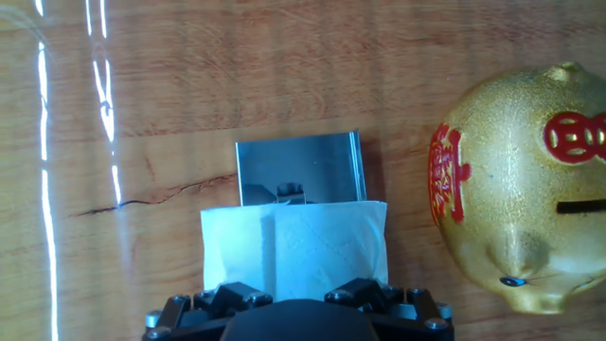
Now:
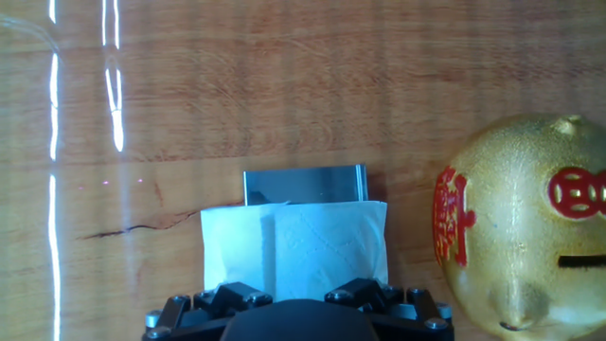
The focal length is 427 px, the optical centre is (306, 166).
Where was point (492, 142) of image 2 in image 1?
[485, 94]
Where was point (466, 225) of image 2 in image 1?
[461, 179]
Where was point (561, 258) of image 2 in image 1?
[559, 204]
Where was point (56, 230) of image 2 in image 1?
[47, 209]
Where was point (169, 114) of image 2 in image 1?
[158, 87]
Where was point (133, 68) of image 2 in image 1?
[119, 43]
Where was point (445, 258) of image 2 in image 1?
[442, 216]
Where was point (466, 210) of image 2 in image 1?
[461, 164]
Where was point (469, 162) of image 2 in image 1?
[462, 116]
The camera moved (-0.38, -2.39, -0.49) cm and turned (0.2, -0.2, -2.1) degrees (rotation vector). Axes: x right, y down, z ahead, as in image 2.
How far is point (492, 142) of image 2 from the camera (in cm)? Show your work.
In image 1: (485, 94)
Lens distortion: small
Corrected for the turn = (485, 94) rotated by (-0.2, 0.2, 2.1) degrees = (489, 102)
Shift in y = 102 - 142 = -40 px
Pixels from centre = 102 - 166 = -64 px
Depth = (focal length · move down - pixels from centre · move ahead) / shift = (427 · (-2.39) - (-64) · (-0.49)) / (-40) = (-1020.53 - 31.36) / (-40) = -1051.89 / (-40) = 26.3 cm
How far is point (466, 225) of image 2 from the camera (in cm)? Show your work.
In image 1: (461, 179)
Lens distortion: small
Corrected for the turn = (461, 179) rotated by (-0.2, 0.2, 2.1) degrees = (462, 186)
Shift in y = 186 - 225 = -39 px
Pixels from centre = 186 - 166 = 20 px
Depth = (focal length · move down - pixels from centre · move ahead) / shift = (427 · (-2.39) - 20 · (-0.49)) / (-39) = (-1020.53 - (-9.8)) / (-39) = -1010.73 / (-39) = 25.9 cm
